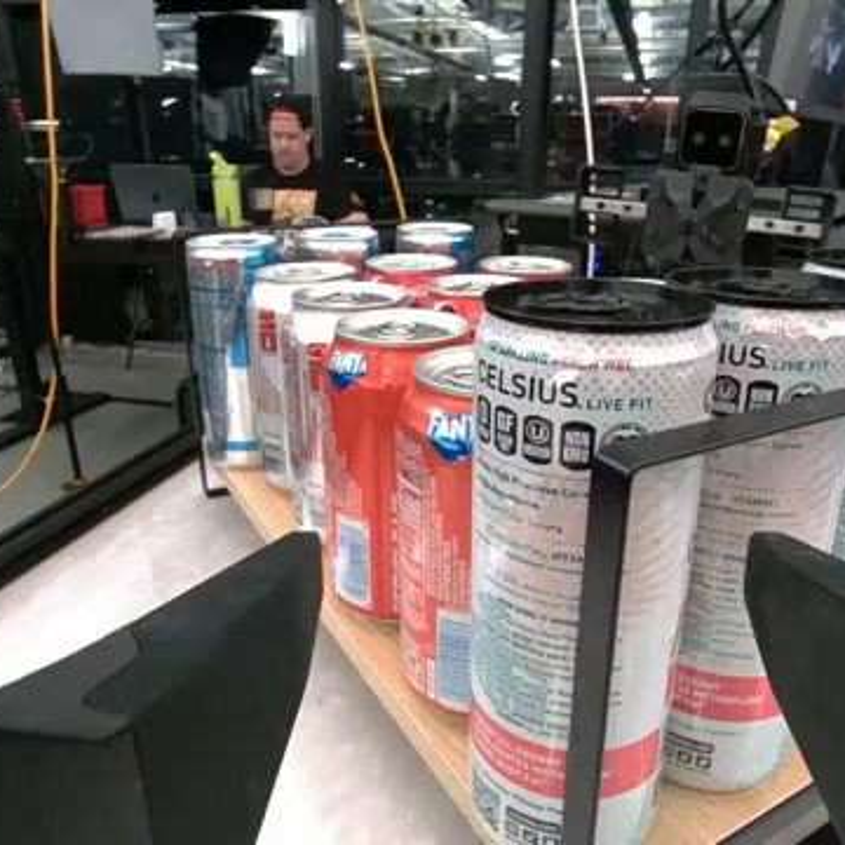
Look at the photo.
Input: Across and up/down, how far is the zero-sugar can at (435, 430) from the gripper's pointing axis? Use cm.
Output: left: 1.8cm, down: 2.3cm
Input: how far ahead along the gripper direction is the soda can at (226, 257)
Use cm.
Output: 32.9cm
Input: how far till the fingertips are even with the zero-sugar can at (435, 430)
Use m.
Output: 0.118m
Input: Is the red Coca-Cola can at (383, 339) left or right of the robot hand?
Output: left
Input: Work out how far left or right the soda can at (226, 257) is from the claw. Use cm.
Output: left: 14.0cm
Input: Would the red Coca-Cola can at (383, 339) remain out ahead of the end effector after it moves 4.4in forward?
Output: yep
